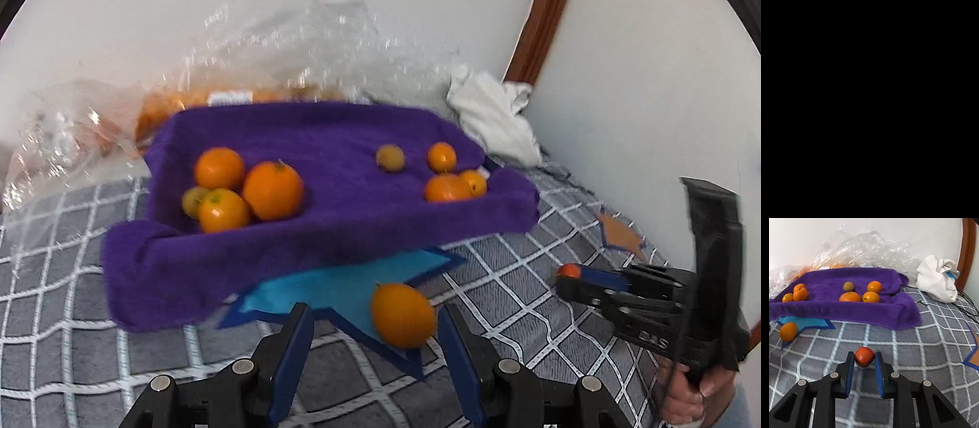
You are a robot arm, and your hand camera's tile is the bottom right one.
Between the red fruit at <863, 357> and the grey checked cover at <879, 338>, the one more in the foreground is the red fruit.
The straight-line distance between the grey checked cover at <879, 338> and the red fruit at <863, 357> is 61 mm.
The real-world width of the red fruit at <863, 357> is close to 22 mm.
